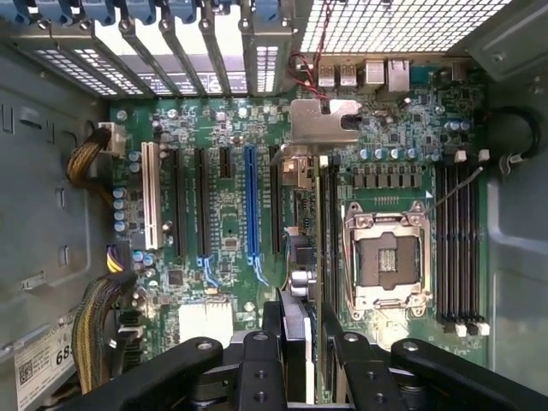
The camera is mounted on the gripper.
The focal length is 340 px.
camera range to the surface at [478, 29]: 21.6 cm
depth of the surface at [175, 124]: 27.9 cm
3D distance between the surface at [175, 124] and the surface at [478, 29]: 22.8 cm
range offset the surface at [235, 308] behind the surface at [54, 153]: 7.2 cm
